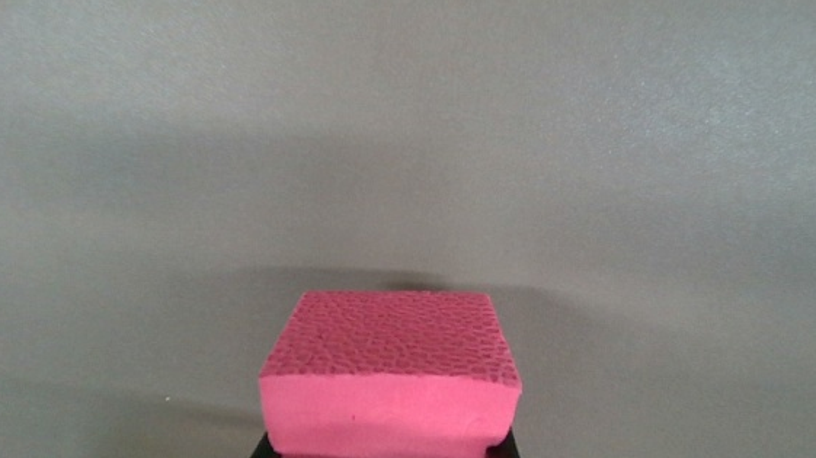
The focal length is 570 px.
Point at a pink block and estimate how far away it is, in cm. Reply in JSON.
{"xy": [390, 387], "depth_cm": 12.2}
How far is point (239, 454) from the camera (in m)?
0.239
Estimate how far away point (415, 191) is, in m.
0.218
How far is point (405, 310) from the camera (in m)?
0.157
